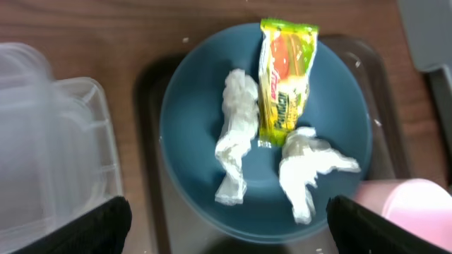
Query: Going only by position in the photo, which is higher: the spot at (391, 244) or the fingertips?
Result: the fingertips
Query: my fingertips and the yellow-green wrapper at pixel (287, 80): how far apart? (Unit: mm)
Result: 175
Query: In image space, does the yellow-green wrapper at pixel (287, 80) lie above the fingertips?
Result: yes
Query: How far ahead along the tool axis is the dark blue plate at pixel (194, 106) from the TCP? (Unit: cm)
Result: 15.6
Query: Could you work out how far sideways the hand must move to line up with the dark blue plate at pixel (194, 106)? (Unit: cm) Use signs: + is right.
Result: -3.5
